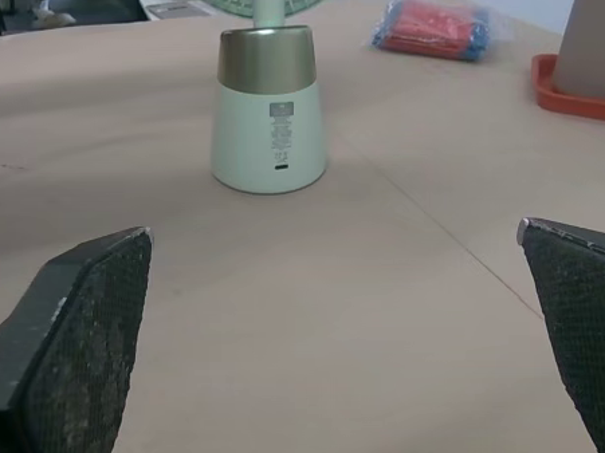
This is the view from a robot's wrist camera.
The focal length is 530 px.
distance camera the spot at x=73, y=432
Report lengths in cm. 6.6 centimeters.
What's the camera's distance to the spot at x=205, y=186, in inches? 13.6 inches.
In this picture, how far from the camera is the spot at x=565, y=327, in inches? 3.4 inches.
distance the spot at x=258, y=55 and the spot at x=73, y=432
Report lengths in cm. 26.2 centimeters.
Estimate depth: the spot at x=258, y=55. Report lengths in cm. 29.7 centimeters.
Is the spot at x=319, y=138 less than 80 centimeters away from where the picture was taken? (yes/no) Yes.
